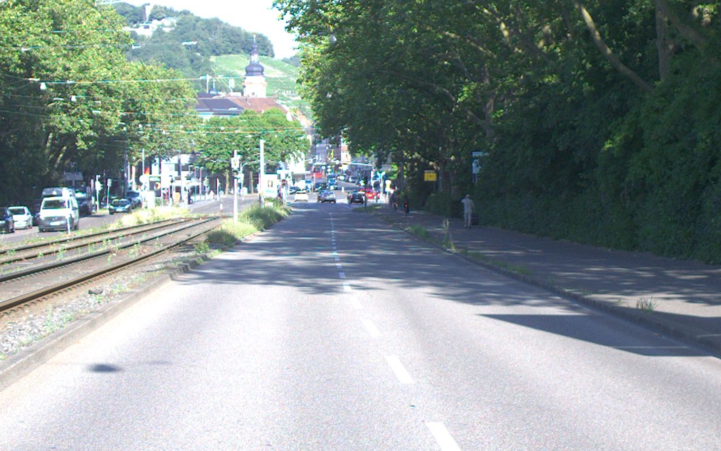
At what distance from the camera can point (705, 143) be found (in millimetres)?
42162

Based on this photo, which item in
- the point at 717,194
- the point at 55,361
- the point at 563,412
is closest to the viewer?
the point at 563,412

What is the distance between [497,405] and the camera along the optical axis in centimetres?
1463

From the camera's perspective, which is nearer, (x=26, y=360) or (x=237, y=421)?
(x=237, y=421)

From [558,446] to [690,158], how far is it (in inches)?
1342

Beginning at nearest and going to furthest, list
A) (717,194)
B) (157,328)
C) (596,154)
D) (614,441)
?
1. (614,441)
2. (157,328)
3. (717,194)
4. (596,154)

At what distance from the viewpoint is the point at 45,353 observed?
57.7 feet

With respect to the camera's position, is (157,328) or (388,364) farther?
(157,328)

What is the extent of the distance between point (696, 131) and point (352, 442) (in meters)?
32.4

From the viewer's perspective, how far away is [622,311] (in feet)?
88.9

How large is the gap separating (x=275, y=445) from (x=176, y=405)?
232 centimetres

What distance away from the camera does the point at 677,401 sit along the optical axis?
593 inches

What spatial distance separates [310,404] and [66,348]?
5.09 m

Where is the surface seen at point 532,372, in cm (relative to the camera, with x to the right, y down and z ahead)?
(154, 131, 1739)

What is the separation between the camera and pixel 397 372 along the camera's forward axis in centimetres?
1726

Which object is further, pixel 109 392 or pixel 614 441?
pixel 109 392

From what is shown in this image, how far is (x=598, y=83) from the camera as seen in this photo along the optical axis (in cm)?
5293

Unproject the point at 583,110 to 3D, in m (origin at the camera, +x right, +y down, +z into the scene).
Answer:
(7.02, -3.59, 61.44)

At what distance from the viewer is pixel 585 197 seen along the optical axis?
66.6 m

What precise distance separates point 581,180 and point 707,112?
85.9 ft

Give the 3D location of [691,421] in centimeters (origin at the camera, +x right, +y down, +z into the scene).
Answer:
(234, 138, 1382)

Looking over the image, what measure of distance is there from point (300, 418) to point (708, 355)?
23.8 feet

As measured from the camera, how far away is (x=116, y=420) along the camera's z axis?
13.4 meters
